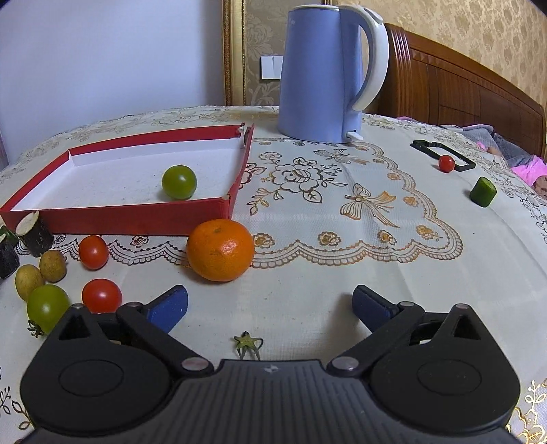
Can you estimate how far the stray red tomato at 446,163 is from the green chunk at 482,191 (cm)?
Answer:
8.7 cm.
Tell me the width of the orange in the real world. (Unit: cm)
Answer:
4.4 cm.
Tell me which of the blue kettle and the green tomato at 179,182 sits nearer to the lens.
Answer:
The green tomato.
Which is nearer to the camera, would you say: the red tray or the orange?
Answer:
The orange.
